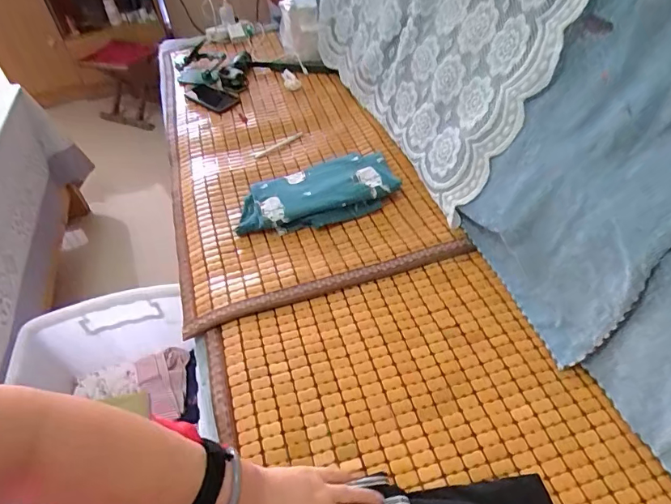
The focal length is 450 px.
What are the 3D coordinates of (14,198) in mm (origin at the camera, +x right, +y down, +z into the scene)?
(-734, -121, 1035)

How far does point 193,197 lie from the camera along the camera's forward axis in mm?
948

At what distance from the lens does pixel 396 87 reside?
1.00m

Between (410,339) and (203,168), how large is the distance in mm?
615

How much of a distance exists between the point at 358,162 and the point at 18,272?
772 mm

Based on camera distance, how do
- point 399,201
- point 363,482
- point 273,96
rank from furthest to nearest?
point 273,96 → point 399,201 → point 363,482

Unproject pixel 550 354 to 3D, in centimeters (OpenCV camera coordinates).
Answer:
(30.8, 14.7, 64.8)

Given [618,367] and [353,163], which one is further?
[353,163]

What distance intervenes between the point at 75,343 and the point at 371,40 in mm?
952

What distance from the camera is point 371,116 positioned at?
43.90 inches

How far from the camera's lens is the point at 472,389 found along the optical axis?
0.62 metres

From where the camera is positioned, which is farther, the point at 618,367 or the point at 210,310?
the point at 210,310

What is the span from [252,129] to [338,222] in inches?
15.52

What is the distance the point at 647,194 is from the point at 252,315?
554 mm

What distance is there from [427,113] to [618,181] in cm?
42.2

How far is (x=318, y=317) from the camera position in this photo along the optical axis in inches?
28.00

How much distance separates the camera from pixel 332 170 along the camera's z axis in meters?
0.91

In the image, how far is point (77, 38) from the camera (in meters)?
1.66

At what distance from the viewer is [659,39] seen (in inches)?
20.91

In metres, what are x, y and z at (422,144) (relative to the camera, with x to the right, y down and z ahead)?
(0.177, -0.217, 0.916)

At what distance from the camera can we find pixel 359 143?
1.06m

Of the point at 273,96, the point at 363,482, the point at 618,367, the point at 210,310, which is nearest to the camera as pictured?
the point at 363,482

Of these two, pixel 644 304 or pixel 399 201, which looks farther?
pixel 399 201
